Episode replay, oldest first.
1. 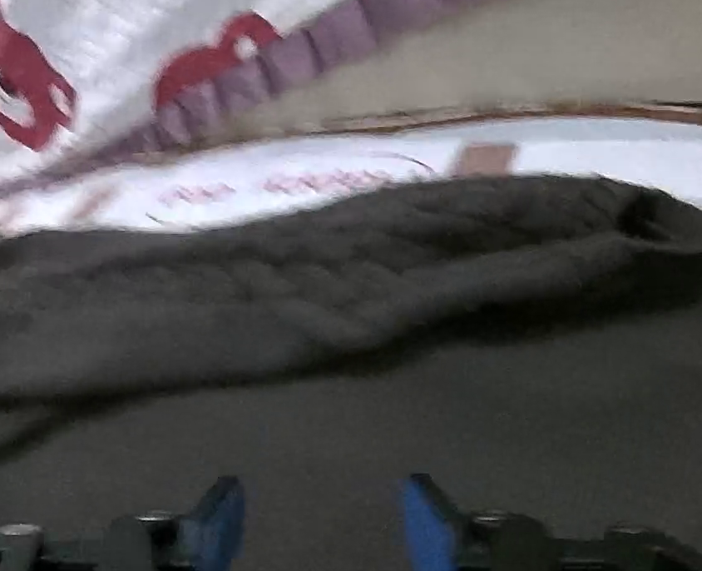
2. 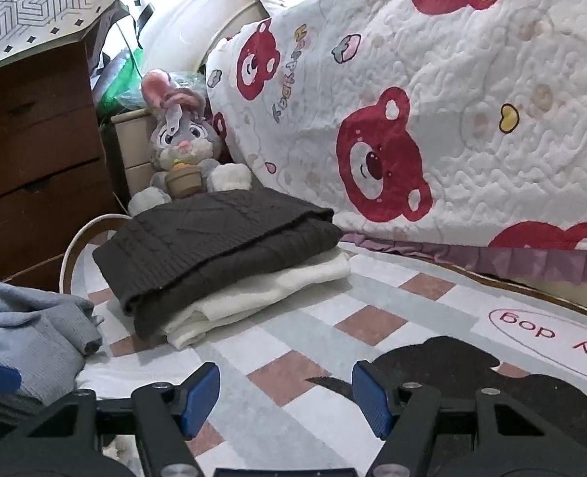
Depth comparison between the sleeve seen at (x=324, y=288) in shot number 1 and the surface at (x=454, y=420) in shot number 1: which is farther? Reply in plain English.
The sleeve seen at (x=324, y=288) in shot number 1 is the farther one.
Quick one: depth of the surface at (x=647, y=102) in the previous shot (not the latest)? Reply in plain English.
It's roughly 40.3 centimetres from the lens.
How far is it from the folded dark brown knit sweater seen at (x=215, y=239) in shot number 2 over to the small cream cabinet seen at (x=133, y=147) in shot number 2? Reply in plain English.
roughly 67.3 centimetres
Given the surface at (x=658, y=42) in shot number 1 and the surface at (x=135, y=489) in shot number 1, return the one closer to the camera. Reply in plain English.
That's the surface at (x=135, y=489) in shot number 1.
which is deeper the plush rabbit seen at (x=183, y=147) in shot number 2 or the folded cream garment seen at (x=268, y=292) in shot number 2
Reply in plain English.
Probably the plush rabbit.
